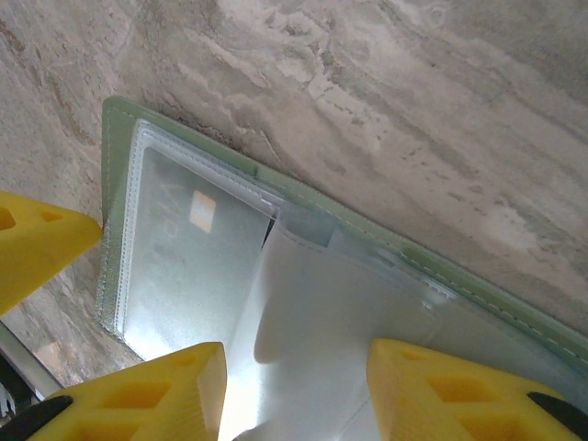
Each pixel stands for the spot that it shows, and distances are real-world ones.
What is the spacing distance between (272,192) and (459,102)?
0.154 ft

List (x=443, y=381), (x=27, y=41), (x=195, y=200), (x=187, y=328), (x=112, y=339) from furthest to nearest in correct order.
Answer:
(x=112, y=339) → (x=27, y=41) → (x=187, y=328) → (x=195, y=200) → (x=443, y=381)

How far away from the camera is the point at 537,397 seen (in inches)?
2.43

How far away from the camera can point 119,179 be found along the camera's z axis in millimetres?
121

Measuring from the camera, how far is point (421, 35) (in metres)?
0.073

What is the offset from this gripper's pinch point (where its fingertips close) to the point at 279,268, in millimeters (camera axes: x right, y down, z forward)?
(-5, -23, 1)

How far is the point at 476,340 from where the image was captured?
78 mm

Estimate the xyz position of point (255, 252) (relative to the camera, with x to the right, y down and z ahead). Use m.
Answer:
(-0.011, 0.009, 0.099)

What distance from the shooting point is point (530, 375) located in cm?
7.4

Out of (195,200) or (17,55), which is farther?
(17,55)

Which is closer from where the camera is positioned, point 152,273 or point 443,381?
point 443,381

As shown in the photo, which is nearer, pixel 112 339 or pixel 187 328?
pixel 187 328

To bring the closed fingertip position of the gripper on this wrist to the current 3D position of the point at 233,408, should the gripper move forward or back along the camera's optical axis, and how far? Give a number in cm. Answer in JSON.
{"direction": "forward", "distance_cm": 3.2}

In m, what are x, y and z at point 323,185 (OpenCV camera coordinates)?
(0.007, -0.009, 0.093)

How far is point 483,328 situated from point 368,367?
0.106 feet

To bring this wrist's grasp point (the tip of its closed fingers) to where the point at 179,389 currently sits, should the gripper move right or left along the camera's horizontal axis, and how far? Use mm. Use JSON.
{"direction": "left", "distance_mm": 23}

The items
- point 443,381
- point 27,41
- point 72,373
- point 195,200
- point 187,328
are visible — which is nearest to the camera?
point 443,381

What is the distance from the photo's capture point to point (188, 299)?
0.120 meters

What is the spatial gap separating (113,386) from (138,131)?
7.2 cm

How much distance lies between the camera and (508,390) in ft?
0.210

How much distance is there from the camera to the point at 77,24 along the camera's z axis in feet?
0.420

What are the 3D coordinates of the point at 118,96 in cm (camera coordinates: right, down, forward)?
(-6.0, -4.2, 12.0)

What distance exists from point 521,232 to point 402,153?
0.096ft

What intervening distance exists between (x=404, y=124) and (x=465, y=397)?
59 millimetres

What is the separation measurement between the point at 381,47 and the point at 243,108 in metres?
0.041

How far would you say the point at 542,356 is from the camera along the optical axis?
2.86 inches

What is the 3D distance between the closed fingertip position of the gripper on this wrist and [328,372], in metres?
0.012
